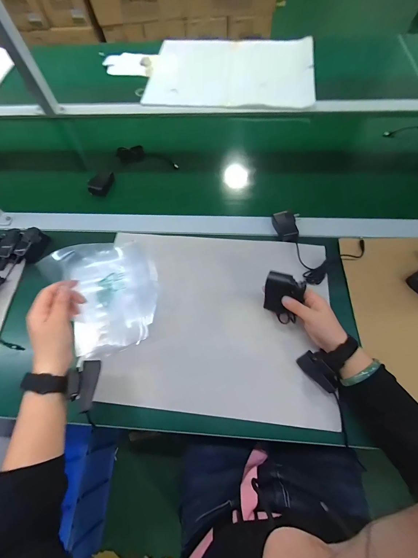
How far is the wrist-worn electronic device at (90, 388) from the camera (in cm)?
37.4
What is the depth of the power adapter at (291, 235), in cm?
56.0
